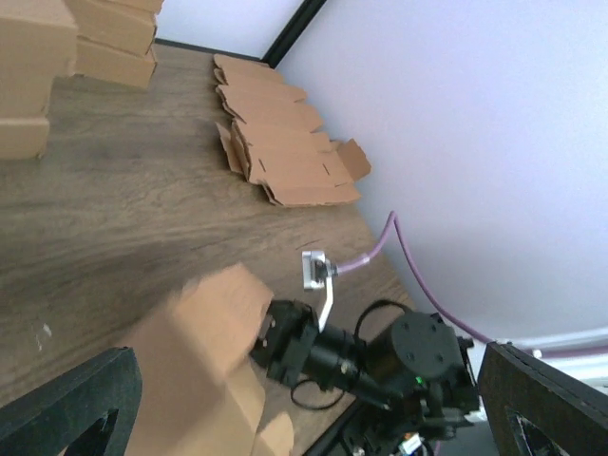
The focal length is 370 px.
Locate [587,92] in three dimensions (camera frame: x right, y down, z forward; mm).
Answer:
(439, -218, 578)

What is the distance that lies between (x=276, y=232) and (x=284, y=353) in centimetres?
30.7

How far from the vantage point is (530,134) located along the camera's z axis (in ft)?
2.096

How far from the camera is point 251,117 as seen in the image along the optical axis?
0.715 metres

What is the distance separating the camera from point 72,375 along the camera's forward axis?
7.4cm

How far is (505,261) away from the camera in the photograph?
0.707 metres

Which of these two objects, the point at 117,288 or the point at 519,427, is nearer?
the point at 519,427

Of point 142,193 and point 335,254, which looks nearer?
point 142,193

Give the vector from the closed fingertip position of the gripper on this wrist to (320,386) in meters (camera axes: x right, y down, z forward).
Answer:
(0.012, 0.122, 0.280)

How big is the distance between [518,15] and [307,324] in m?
0.628

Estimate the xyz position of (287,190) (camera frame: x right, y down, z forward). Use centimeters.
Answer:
(-3.8, -7.5, 68.6)

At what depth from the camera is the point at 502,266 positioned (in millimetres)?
714

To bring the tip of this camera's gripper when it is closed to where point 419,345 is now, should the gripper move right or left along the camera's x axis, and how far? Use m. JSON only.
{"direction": "right", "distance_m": 0.095}

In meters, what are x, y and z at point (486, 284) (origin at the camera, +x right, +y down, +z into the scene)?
(0.358, 0.106, 0.740)

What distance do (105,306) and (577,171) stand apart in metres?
0.718

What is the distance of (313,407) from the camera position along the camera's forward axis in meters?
0.509

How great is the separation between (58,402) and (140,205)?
1.538 feet

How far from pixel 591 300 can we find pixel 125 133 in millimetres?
802

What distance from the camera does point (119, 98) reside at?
1.835 feet

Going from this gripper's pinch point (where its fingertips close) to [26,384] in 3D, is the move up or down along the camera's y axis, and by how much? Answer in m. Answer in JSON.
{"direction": "down", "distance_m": 0.103}

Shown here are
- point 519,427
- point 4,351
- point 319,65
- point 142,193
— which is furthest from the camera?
point 319,65

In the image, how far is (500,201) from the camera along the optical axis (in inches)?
27.24

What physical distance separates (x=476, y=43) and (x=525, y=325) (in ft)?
1.750

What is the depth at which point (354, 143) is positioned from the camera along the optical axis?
0.824m

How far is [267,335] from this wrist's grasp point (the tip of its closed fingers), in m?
0.285

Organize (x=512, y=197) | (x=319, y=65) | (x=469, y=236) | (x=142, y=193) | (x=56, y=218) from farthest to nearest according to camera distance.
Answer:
(x=319, y=65) > (x=469, y=236) > (x=512, y=197) > (x=142, y=193) > (x=56, y=218)

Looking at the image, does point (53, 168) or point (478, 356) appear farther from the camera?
point (53, 168)
